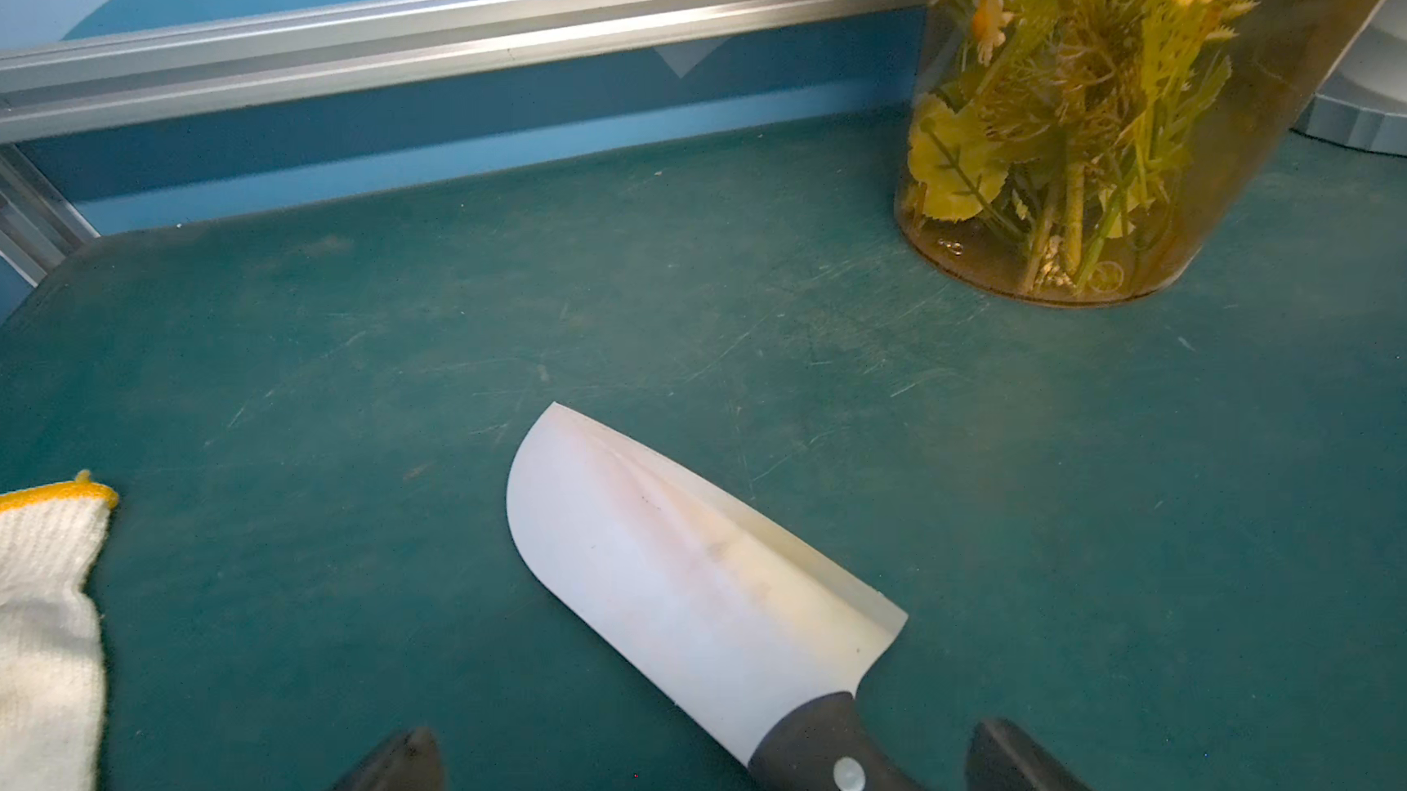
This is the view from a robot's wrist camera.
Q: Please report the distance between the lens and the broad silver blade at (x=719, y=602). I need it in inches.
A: It's about 6.2in away.
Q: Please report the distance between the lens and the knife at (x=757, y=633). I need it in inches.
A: It's about 6.0in away.
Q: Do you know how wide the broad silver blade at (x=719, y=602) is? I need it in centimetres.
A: Around 5.6cm across.
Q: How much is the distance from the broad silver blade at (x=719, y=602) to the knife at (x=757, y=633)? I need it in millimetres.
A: It comes to 14mm.
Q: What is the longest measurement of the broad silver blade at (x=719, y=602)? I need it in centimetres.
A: close to 12.8cm
